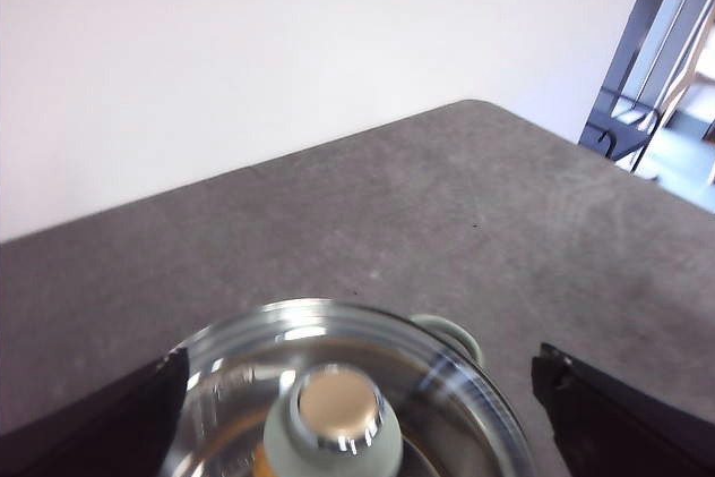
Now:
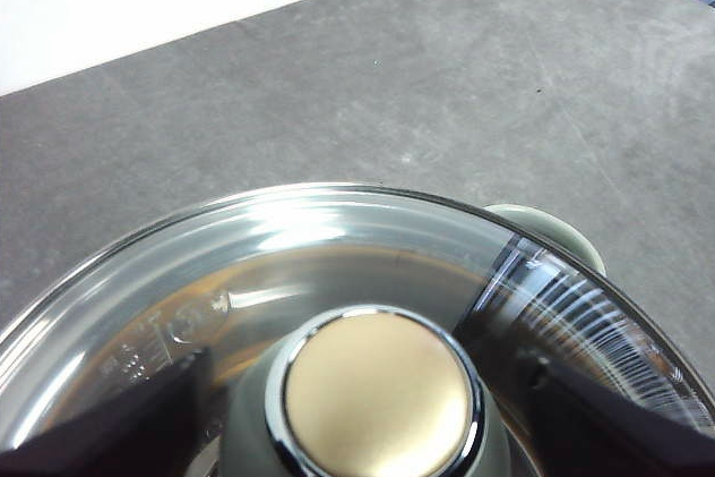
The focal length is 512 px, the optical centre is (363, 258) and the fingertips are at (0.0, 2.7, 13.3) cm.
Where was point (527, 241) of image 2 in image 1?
[436, 340]
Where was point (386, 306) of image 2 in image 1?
[344, 364]
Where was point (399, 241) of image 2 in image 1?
[360, 337]
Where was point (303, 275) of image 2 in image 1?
[300, 358]
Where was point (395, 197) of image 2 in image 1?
[358, 310]
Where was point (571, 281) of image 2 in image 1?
[461, 366]
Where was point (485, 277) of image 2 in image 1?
[411, 361]
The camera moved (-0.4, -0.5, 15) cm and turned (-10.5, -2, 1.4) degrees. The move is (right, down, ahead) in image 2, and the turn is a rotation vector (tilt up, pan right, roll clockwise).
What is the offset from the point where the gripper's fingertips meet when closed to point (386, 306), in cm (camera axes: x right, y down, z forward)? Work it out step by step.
Match in image 1: (344, 364)
Lens distortion: small, but the parallax is too slight for a reliable depth
Depth by eye ≈ 12.5 cm
Right of the camera = (x - centre x) * depth / focal length = (386 - 363) * 12.5 / 512 = 0.6 cm
Down from the camera = (y - centre y) * depth / focal length = (306 - 258) * 12.5 / 512 = 1.2 cm
Offset = (right, down, depth) - fingertips = (0.6, 1.2, 12.5) - (0.0, 2.7, 13.3) = (0.6, -1.5, -0.8) cm
If I closed now, would that point be between the fingertips? maybe
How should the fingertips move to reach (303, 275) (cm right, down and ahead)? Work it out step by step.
Match in image 1: (300, 358)
Lens distortion: small, but the parallax is too slight for a reliable depth
Depth by eye ≈ 20.6 cm
Right of the camera = (x - centre x) * depth / focal length = (303 - 363) * 20.6 / 512 = -2.4 cm
Down from the camera = (y - centre y) * depth / focal length = (275 - 258) * 20.6 / 512 = 0.7 cm
Offset = (right, down, depth) - fingertips = (-2.4, 0.7, 20.6) - (0.0, 2.7, 13.3) = (-2.4, -2.0, 7.3) cm
If I closed now, would that point be between the fingertips? no
